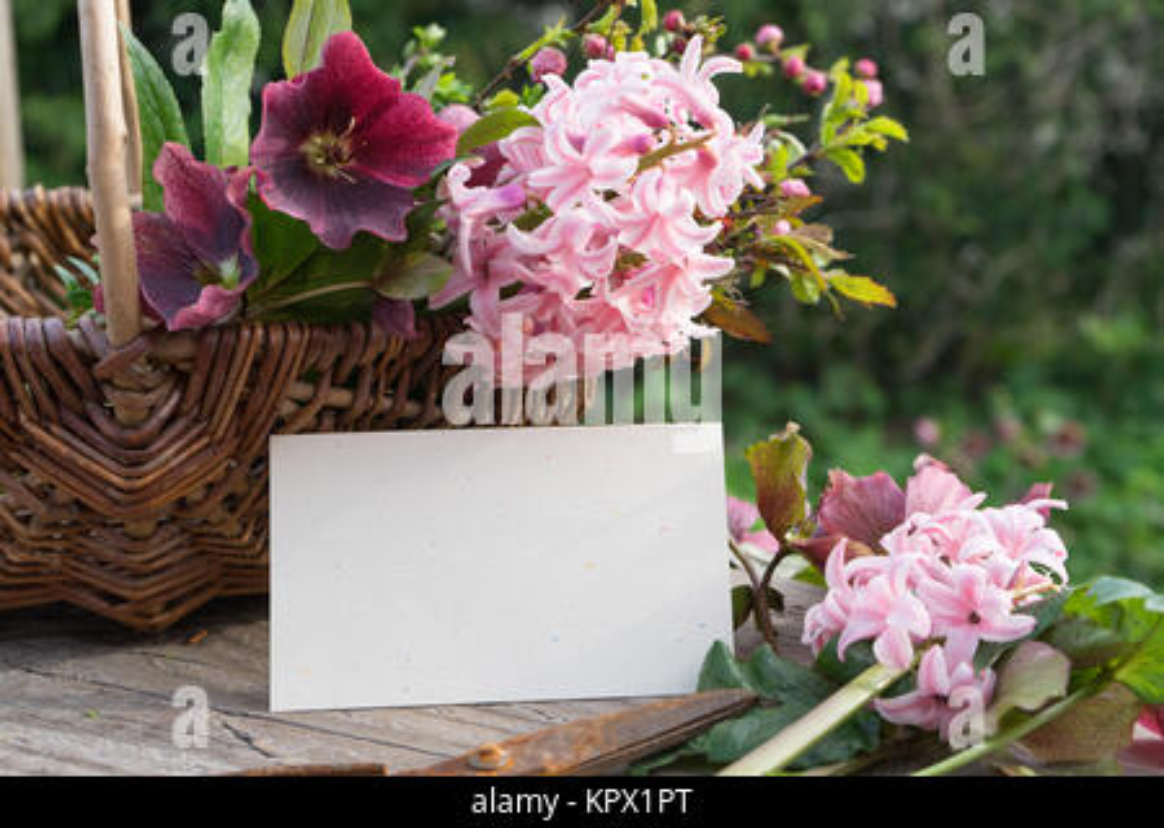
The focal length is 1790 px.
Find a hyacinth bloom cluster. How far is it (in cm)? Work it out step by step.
Position in the image: (603, 208)
Endpoints: (485, 335), (738, 63)
Size in the image = sqrt((738 - 485)^2 + (335 - 63)^2) = 371 px
True size: about 13.1 cm
Distance = focal length * true size / size in the image = 1790 * 13.1 / 371 = 63.2 cm
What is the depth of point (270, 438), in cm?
67.5
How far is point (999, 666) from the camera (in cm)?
61.6
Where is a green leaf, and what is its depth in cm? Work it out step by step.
Position in the image: (774, 710)
Endpoints: (699, 686), (878, 730)
Size in the image = sqrt((878 - 699)^2 + (730 - 686)^2) = 184 px
True size: about 6.5 cm
Distance = focal length * true size / size in the image = 1790 * 6.5 / 184 = 63.2 cm
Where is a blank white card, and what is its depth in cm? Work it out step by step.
Position in the image: (495, 565)
Endpoints: (272, 580), (722, 549)
Size in the image = sqrt((722 - 272)^2 + (580 - 549)^2) = 451 px
True size: about 17.1 cm
Distance = focal length * true size / size in the image = 1790 * 17.1 / 451 = 67.9 cm
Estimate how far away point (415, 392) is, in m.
0.702
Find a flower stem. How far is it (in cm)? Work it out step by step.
Position in the image: (816, 723)
Endpoints: (720, 774), (904, 671)
Size in the image = sqrt((904 - 720)^2 + (774 - 671)^2) = 211 px
True size: about 7.1 cm
Distance = focal length * true size / size in the image = 1790 * 7.1 / 211 = 60.2 cm
